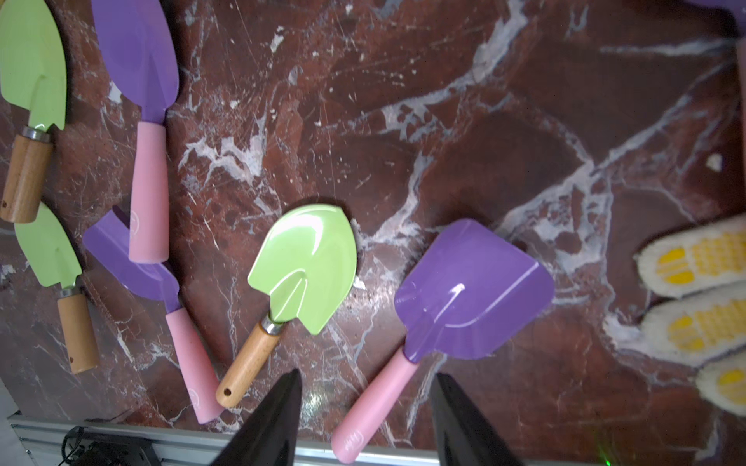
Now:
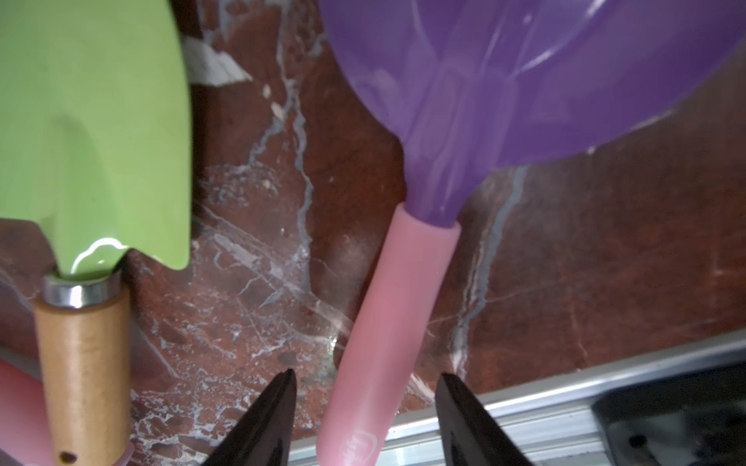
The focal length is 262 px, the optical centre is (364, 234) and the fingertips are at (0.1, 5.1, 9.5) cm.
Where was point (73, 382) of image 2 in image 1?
[248, 361]
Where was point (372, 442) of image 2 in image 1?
[361, 440]
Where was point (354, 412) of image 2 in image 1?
[359, 423]
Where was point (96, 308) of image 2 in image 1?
[273, 335]
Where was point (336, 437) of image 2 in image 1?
[347, 433]
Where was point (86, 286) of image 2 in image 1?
[274, 326]
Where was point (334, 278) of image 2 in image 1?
[367, 361]
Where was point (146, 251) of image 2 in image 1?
[301, 320]
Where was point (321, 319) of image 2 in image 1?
[354, 375]
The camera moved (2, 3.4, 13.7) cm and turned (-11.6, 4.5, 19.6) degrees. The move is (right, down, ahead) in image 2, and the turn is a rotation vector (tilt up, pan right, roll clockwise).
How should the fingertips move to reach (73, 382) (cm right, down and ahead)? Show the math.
Same point in image 1: (248, 361)
Lens distortion: small
Without the rotation = (248, 361) rotated by (11.6, -4.5, -19.6) degrees = (273, 336)
Disparity in x = 273 - 73 = 200 px
Pixels from centre = 273 - 364 = -91 px
Depth = (focal length · move right - pixels from centre · move ahead) / disparity = (262 · 2 - (-91) · 13.7) / 200 = (524 - (-1246.7)) / 200 = 1770.7 / 200 = 8.9 cm
Right of the camera ≈ -10.0 cm
Down from the camera ≈ 4.7 cm
From the fingertips = (right, down, depth) - fingertips = (-10.0, 4.7, 8.9) - (0.1, 5.1, 9.5) = (-10.1, -0.4, -0.6) cm
Would the fingertips close on that exact spot? no
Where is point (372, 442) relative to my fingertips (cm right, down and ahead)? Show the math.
Same point in image 1: (361, 440)
Lens distortion: small, but non-square pixels can throw off triangulation
Depth by eye ≈ 8.8 cm
Right of the camera ≈ 0.3 cm
Down from the camera ≈ 6.5 cm
From the fingertips = (right, down, depth) - fingertips = (0.3, 6.5, 8.8) - (0.1, 5.1, 9.5) = (0.2, 1.4, -0.7) cm
Would the fingertips close on that exact spot? maybe
